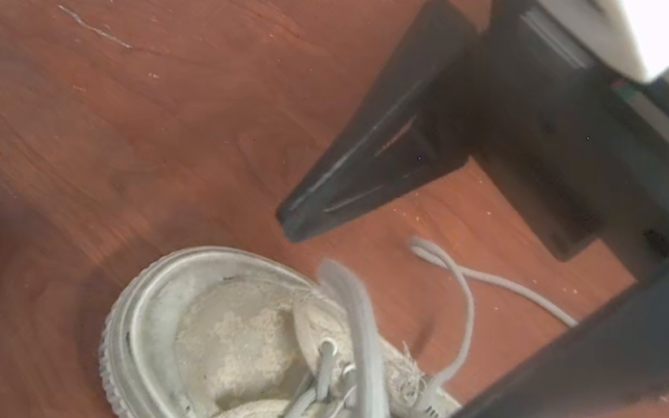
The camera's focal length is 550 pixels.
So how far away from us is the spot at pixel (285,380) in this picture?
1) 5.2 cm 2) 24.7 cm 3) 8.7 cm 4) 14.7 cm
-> 2
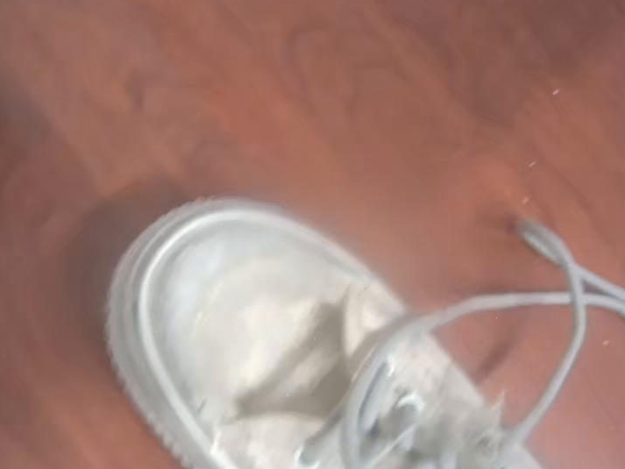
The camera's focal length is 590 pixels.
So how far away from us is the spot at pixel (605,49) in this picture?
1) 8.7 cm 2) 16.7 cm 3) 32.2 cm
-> 3
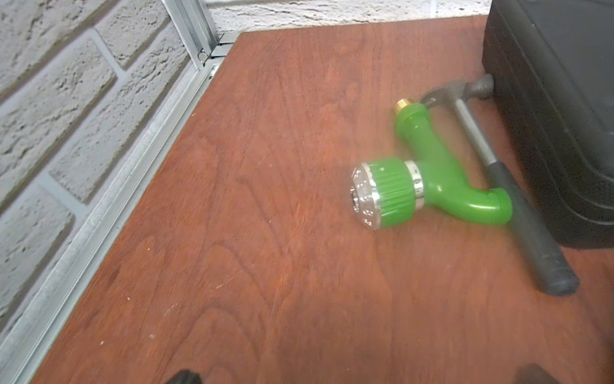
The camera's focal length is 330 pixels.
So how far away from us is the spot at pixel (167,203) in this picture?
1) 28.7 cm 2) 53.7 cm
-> 1
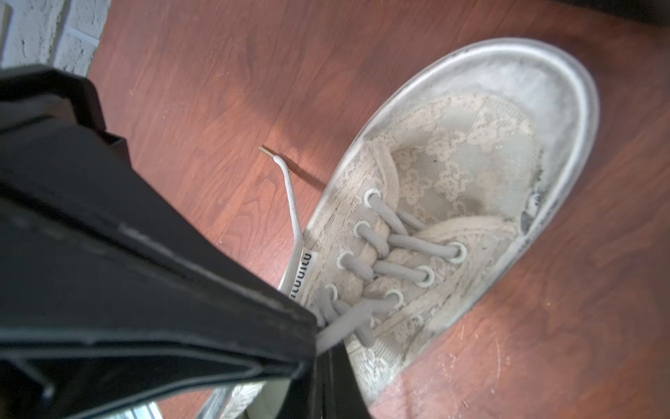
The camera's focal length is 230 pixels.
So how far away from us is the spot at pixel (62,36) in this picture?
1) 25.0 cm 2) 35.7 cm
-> 2
